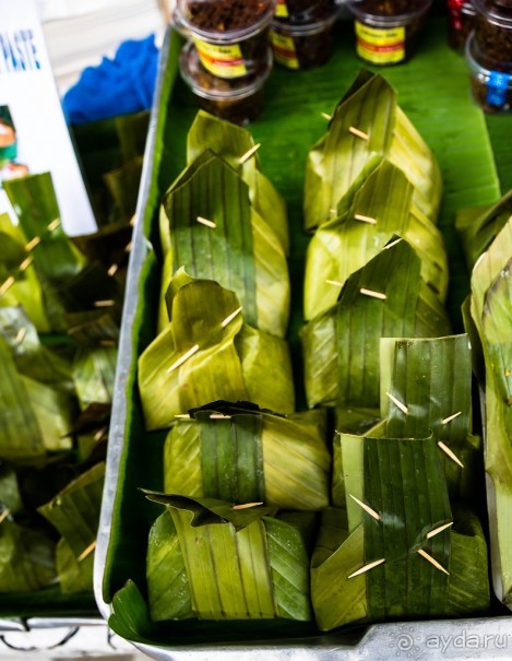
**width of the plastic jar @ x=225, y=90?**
~8.1 centimetres

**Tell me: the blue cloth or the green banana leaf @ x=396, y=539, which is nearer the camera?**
the green banana leaf

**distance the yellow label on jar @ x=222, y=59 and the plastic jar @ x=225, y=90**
~3.2 centimetres

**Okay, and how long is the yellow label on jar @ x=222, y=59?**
~4.8 centimetres

